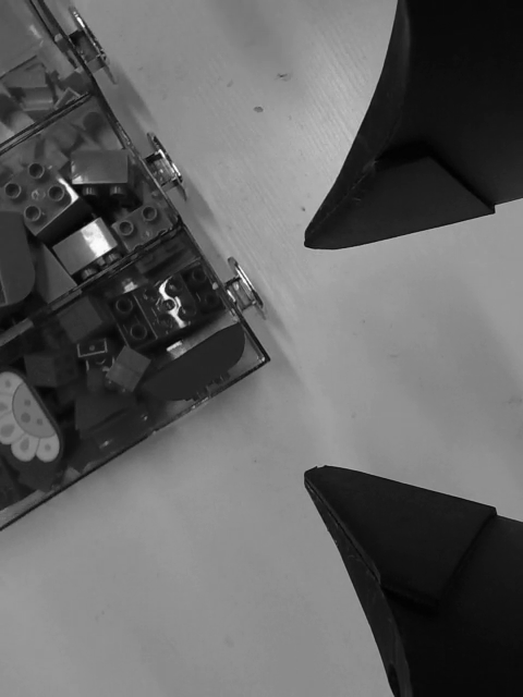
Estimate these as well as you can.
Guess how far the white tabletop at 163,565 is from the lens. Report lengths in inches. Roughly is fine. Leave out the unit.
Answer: 10
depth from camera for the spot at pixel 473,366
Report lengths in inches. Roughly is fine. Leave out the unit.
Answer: 11
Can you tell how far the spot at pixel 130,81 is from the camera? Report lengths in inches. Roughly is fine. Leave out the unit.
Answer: 11
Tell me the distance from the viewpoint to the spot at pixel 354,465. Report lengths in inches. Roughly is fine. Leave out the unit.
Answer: 11
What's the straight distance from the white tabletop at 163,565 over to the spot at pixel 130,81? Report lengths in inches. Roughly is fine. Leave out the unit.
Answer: 12
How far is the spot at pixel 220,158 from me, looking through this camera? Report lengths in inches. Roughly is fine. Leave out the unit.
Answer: 11
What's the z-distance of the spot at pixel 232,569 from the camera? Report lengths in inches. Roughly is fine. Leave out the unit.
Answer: 11
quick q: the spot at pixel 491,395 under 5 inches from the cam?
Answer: nope
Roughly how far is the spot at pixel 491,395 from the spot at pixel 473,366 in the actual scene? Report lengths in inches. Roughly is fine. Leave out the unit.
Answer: 1
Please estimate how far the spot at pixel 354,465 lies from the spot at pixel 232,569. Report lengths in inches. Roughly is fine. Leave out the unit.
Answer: 4
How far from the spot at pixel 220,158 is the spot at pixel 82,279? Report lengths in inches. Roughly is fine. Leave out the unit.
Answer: 5
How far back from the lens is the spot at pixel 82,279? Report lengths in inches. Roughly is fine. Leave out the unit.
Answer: 9
